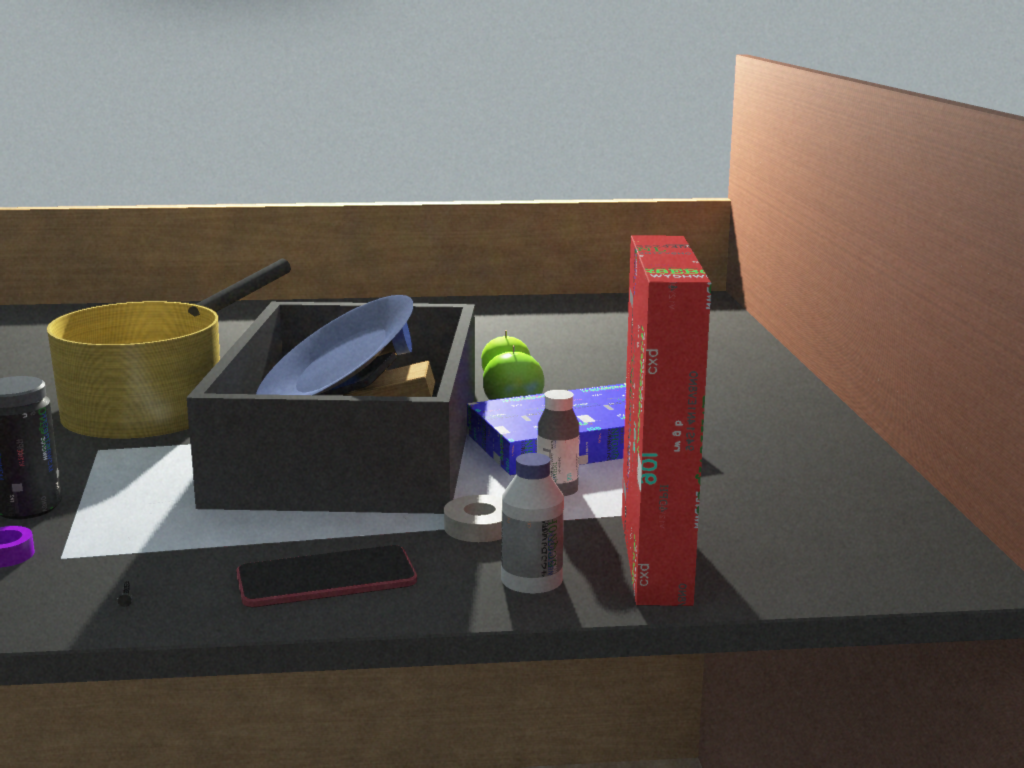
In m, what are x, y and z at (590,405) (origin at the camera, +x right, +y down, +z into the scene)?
(0.092, 0.025, 1.457)

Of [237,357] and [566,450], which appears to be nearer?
[566,450]

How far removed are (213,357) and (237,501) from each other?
1.002 ft

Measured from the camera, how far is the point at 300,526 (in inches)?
48.33

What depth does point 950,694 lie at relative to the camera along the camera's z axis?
4.276ft

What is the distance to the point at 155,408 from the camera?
4.779 feet

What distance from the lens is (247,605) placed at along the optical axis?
3.510 feet

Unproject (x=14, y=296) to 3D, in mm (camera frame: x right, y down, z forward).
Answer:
(-816, -144, 2041)

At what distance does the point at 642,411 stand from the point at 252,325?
0.620 m

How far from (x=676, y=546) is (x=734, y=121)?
1.186 metres

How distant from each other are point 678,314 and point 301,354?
57.0 cm

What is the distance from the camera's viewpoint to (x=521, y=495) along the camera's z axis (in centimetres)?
107.8

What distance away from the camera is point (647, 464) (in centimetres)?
103.5

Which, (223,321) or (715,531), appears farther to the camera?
(223,321)

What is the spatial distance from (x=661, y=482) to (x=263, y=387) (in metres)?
0.532

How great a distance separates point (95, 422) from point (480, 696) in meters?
1.139

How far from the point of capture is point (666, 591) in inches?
42.20

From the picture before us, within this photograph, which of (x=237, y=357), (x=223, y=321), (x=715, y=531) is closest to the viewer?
(x=715, y=531)

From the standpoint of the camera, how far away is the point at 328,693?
2326 mm

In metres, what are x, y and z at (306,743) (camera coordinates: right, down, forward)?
(-0.389, 0.681, 2.355)

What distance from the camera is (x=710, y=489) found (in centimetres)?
132.1

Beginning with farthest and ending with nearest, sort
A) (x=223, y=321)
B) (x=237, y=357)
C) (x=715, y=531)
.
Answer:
1. (x=223, y=321)
2. (x=237, y=357)
3. (x=715, y=531)
